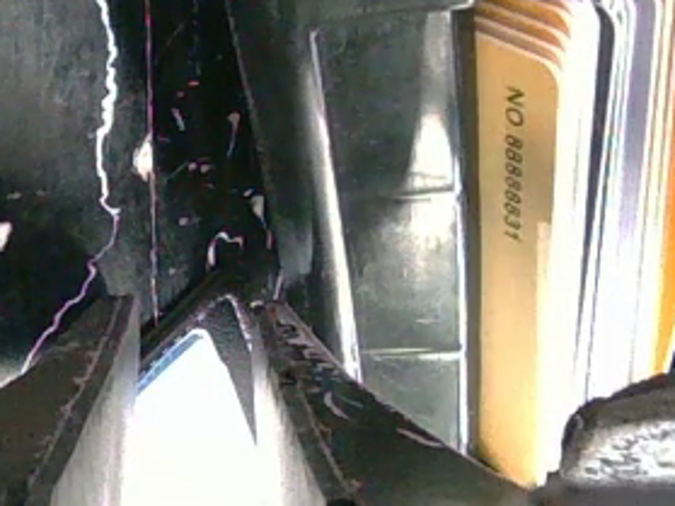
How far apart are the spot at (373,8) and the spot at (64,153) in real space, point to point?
approximately 50 millimeters
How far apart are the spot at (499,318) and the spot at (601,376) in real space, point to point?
approximately 21 millimeters
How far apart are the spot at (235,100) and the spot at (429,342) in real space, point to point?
approximately 49 millimeters
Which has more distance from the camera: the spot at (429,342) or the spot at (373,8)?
the spot at (429,342)
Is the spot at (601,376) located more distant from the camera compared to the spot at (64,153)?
yes
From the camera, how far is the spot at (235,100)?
approximately 153 millimeters
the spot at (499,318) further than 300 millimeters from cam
no
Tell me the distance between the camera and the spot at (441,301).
approximately 140 millimeters
